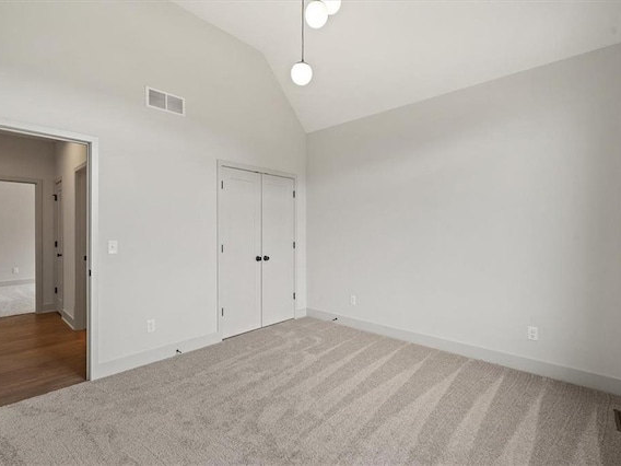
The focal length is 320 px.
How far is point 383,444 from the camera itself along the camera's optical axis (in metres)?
2.03

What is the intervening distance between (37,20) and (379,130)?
3562 millimetres

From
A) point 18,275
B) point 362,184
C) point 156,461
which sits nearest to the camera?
point 156,461

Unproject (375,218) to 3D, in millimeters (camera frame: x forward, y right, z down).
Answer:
(4244, 852, -194)

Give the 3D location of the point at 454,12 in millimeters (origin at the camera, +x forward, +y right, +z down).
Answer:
(2923, 1290, -1982)

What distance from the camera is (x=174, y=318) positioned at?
135 inches

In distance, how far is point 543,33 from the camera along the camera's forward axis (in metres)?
2.83

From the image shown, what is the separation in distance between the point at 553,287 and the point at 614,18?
87.4 inches

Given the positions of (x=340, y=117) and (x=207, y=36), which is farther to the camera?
(x=340, y=117)

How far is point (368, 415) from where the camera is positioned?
7.69 ft

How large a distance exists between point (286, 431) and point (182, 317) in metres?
1.89

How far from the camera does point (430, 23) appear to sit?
3084mm

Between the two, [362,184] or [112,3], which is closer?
[112,3]

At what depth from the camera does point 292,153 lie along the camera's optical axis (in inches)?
192

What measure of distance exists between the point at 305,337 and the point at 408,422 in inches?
75.1

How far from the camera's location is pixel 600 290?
279cm

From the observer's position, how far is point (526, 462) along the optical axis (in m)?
1.91

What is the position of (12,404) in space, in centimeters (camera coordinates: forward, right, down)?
(242, -233, 134)

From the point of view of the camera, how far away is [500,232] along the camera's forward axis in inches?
129

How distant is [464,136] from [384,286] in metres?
1.98

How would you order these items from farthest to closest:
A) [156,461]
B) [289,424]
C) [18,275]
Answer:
1. [18,275]
2. [289,424]
3. [156,461]

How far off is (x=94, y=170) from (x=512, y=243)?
13.2 ft
